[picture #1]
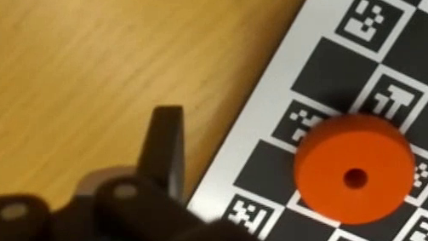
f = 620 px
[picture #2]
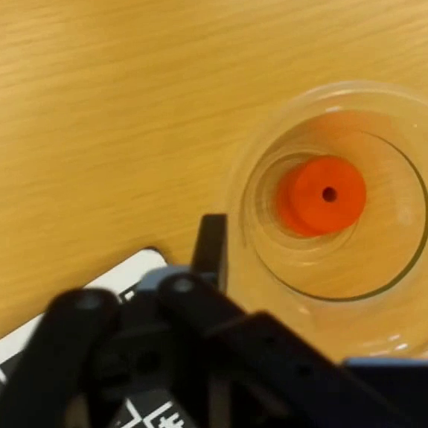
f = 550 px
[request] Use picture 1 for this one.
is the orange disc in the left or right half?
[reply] right
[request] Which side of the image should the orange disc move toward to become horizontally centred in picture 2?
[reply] left
